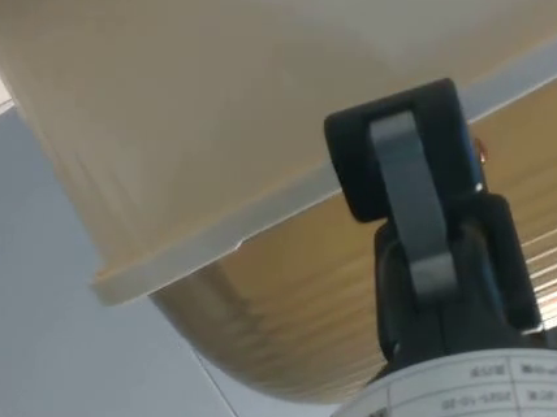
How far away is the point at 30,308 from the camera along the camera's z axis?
4.182 ft

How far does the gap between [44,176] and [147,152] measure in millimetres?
999

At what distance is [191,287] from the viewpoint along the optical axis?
34.0 cm

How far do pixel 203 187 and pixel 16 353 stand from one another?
3.501 feet

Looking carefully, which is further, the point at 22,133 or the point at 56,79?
the point at 22,133

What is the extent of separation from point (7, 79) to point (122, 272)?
0.318ft

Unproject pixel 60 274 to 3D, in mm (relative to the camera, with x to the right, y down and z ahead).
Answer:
(-344, 106, 1281)

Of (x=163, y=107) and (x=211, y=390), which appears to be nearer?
(x=163, y=107)

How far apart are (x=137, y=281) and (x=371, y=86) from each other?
0.126 metres

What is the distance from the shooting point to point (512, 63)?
25.4 centimetres

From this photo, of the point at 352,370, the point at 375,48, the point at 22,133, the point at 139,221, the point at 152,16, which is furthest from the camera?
the point at 22,133

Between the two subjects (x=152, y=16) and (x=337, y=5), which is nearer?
(x=337, y=5)

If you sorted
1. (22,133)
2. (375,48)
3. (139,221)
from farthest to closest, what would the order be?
(22,133) > (139,221) > (375,48)

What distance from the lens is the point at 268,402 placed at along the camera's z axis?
4.490 ft

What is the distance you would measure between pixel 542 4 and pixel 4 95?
1.382 feet

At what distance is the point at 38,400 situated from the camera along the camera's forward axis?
1288 millimetres

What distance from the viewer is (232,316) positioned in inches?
13.41

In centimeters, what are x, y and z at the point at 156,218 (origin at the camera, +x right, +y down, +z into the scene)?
(-4.9, 0.4, 32.0)

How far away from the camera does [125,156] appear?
32.2cm

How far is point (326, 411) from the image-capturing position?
4.587ft

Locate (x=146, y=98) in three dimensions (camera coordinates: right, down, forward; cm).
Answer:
(-5.0, -4.2, 31.0)

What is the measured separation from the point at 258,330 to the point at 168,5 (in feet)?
0.455

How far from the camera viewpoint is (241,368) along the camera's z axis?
0.363 meters
